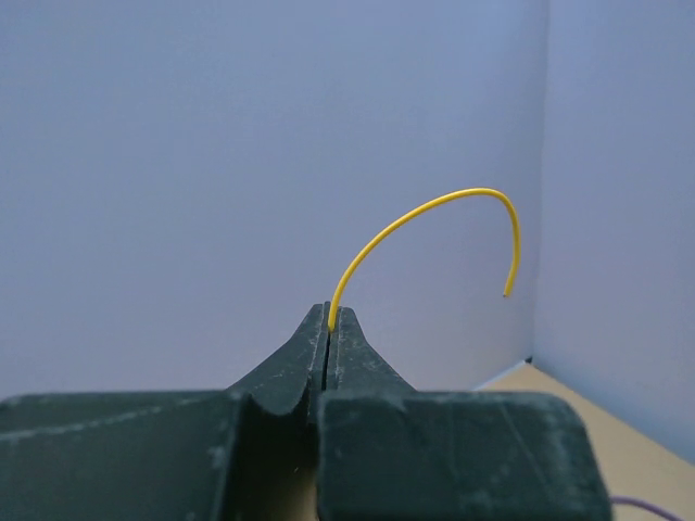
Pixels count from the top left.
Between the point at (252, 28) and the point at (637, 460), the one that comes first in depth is the point at (252, 28).
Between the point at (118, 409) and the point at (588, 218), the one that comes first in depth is the point at (118, 409).
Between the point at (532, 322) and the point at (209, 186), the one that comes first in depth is the point at (209, 186).
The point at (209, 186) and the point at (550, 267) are 72.6 cm apart.
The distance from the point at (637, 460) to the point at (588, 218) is 45.6 cm.
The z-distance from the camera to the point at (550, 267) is 91.7 cm.
